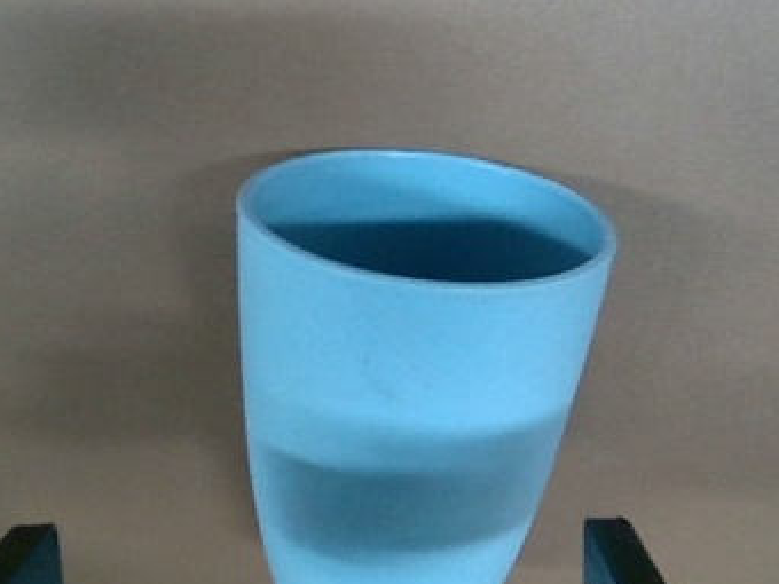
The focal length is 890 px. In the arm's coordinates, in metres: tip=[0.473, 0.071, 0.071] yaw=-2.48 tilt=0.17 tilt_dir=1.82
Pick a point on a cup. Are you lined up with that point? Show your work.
Cup: pixel (420, 285)
Where the gripper would land: (338, 473)
Gap right in the picture ≈ 0.017 m
Gap up in the picture ≈ 0.043 m
Picture right, in the arm's axes = (cos(yaw), sin(yaw)) = (cos(-2.48), sin(-2.48)) = (-0.789, -0.614)
Picture up, in the arm's axes = (-sin(yaw), cos(yaw)) = (0.614, -0.789)
Move = gap right · picture right + gap up · picture up = 0.017 · (-0.789, -0.614) + 0.043 · (0.614, -0.789) = (0.013, -0.044) m
New position = tip + move = (0.473, 0.071) + (0.013, -0.044) = (0.486, 0.027) m
Length of the move = √(0.013² + (-0.044)²) = 0.046 m
Lined up (within 0.02 m)? 0.046 ≥ 0.02, so no
